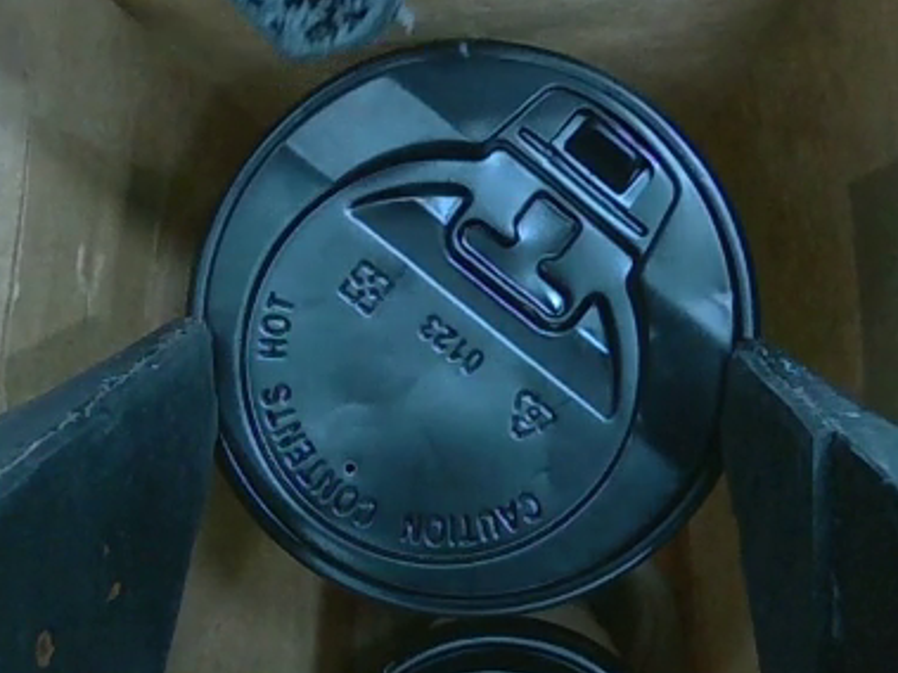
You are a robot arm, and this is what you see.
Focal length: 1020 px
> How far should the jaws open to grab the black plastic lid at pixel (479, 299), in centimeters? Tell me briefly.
About 7.7 centimeters.
